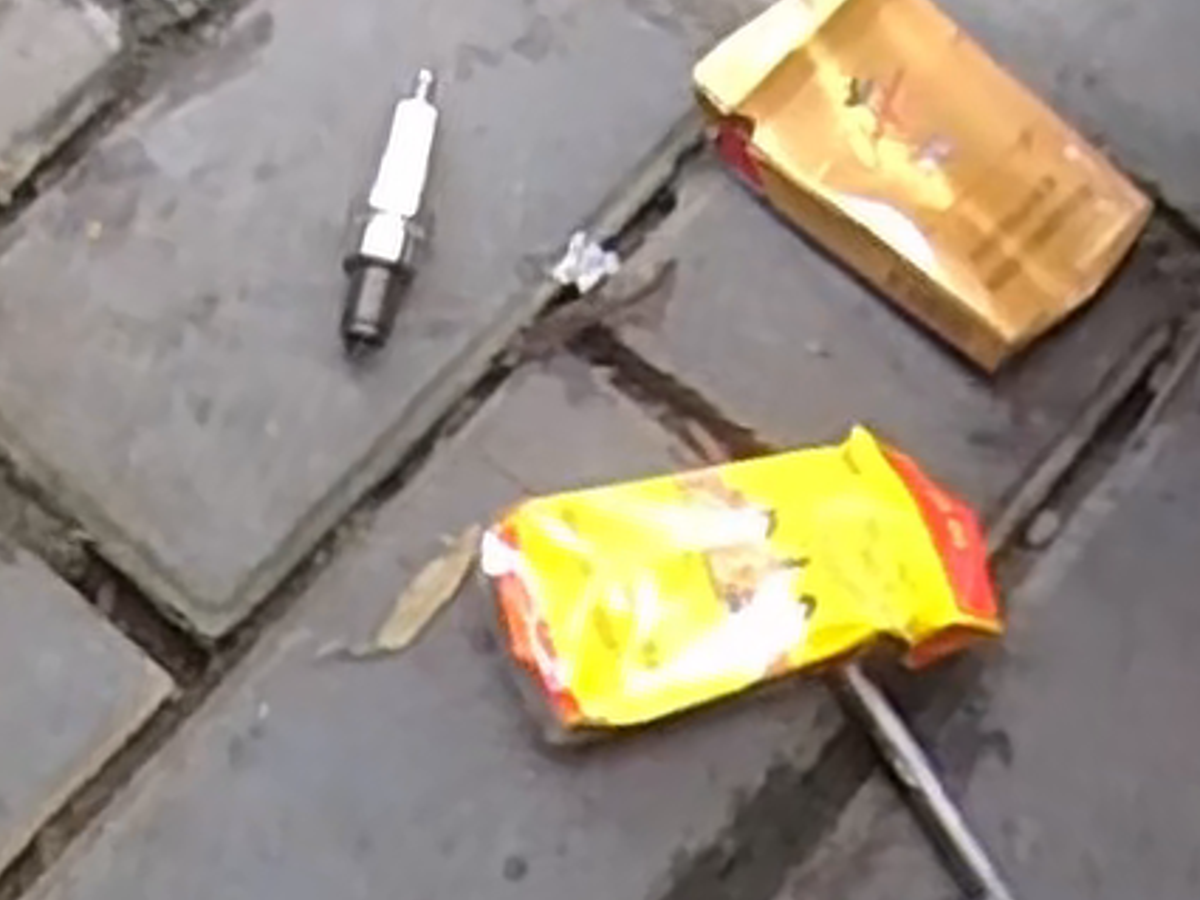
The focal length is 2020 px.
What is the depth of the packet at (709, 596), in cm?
47.6
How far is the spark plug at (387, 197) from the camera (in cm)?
51.6
